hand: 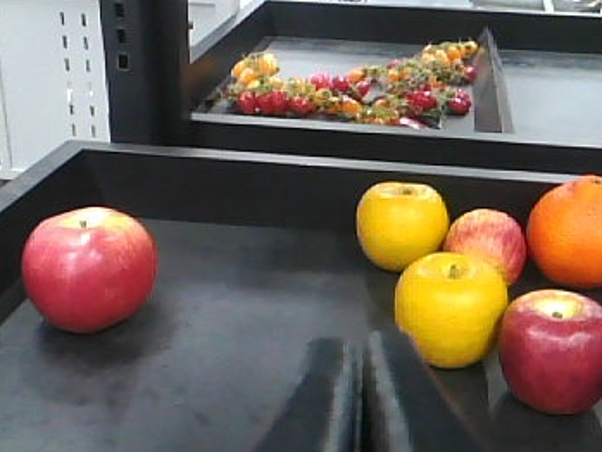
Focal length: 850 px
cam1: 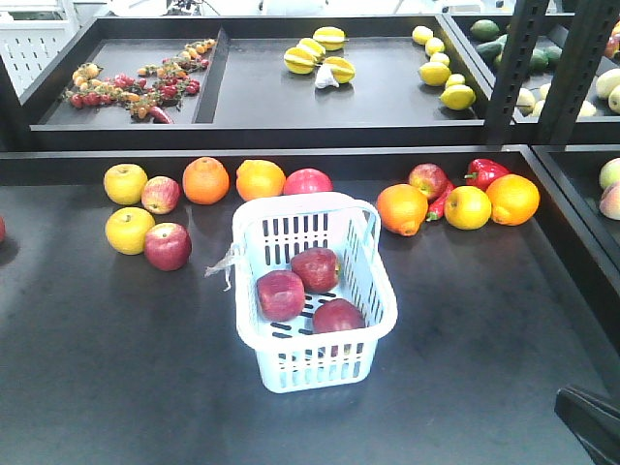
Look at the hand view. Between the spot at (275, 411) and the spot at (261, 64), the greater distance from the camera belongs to the spot at (261, 64).
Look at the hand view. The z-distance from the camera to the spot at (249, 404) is 59 centimeters.
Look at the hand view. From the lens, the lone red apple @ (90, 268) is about 63 centimeters away.
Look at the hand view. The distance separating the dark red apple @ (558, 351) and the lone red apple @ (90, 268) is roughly 33 centimeters.
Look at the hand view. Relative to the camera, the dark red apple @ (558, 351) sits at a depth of 55 centimeters.
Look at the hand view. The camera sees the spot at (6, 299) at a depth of 70 centimeters.
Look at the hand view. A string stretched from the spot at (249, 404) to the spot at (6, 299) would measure 24 centimeters.
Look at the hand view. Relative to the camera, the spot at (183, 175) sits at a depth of 84 centimeters.
